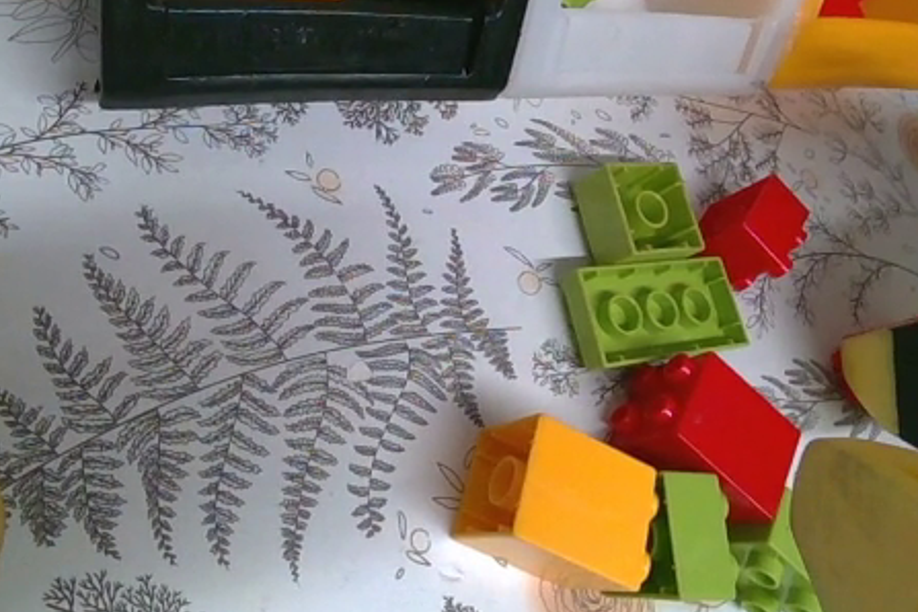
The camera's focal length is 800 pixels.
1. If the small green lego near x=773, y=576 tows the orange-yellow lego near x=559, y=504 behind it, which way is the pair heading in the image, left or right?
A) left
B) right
B) right
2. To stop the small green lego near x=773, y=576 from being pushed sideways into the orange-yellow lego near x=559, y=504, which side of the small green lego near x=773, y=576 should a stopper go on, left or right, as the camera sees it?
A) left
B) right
A) left
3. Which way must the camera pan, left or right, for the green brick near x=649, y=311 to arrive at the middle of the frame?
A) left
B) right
B) right
